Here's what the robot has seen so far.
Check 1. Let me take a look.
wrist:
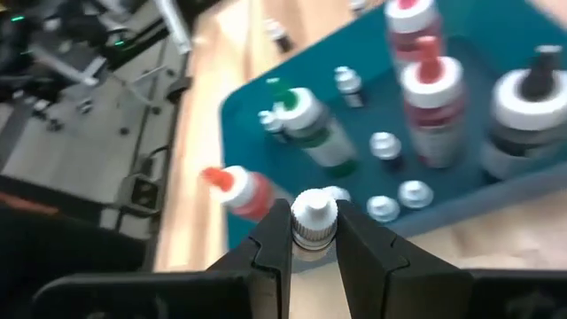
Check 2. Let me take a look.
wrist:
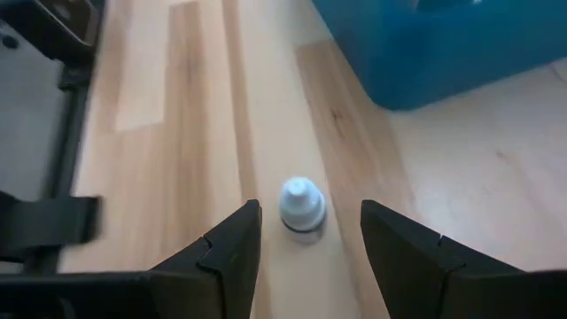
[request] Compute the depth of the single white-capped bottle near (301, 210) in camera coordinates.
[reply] 10 cm
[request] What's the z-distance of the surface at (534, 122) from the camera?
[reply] 14 cm
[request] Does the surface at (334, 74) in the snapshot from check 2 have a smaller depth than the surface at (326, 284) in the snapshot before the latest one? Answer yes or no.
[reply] Yes
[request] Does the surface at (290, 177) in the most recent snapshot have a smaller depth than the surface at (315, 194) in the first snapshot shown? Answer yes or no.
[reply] No
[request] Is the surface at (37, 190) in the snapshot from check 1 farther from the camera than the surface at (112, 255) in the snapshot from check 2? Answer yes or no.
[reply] Yes
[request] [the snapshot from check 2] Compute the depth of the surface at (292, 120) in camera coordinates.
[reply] 16 cm
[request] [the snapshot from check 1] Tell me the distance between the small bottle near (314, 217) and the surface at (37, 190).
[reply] 211 cm
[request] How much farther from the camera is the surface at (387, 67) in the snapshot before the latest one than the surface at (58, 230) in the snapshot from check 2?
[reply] 15 cm
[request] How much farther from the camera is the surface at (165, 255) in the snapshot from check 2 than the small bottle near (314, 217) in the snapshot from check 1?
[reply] 5 cm
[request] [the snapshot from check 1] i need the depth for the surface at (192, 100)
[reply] 46 cm
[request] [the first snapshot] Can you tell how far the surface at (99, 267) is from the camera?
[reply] 79 cm
